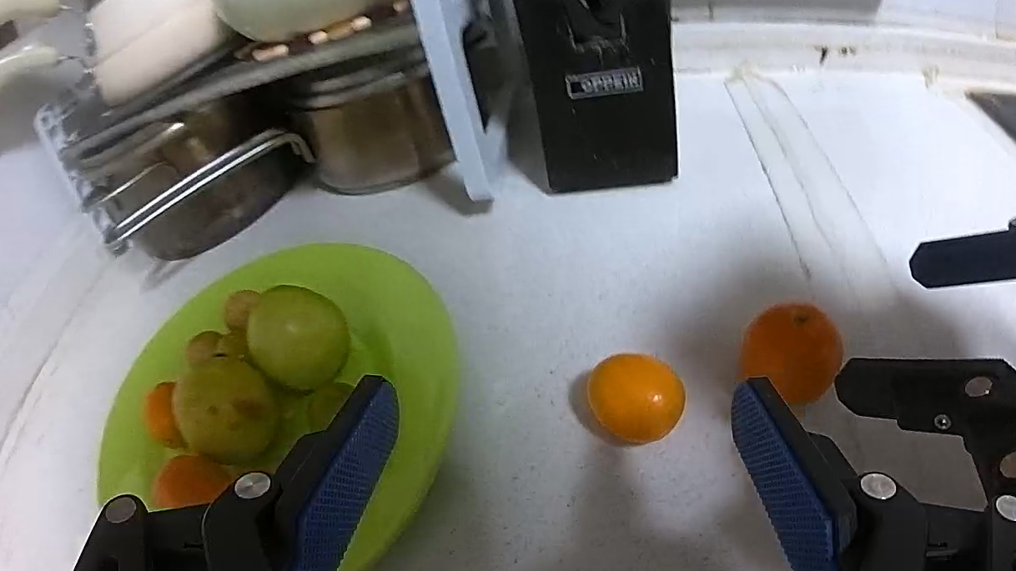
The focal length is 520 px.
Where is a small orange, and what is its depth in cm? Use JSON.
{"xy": [637, 397], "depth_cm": 17.5}
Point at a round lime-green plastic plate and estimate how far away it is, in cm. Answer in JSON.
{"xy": [401, 329], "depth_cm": 23.1}
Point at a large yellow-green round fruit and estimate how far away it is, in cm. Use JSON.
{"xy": [294, 326], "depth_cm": 20.0}
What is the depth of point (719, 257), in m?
0.260
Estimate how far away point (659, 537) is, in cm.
15.7
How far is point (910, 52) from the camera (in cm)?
39.6
